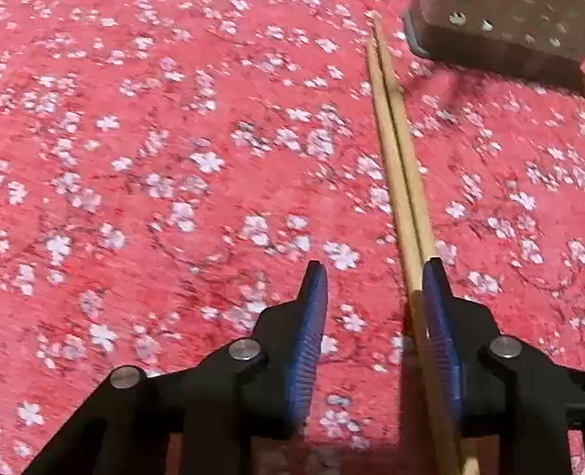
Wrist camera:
Input: camera to the point at (534, 327) distance pls
Round it.
Output: 14 centimetres
Input: camera to the point at (276, 205) distance pls
Round it.
Output: 16 centimetres
Input: camera to the point at (385, 473) distance pls
Round it.
Output: 11 centimetres
Input: camera to the point at (84, 126) distance pls
Round it.
Output: 17 centimetres
Input: camera to the point at (420, 129) distance pls
Round it.
Output: 19 centimetres
Input: camera to the point at (491, 450) distance pls
Round it.
Output: 12 centimetres
Input: Distance from camera to the point at (215, 143): does it exceed 35 centimetres? Answer yes or no.
Output: No
Input: need distance the point at (276, 205) to the point at (491, 450)
Round it.
Output: 12 centimetres
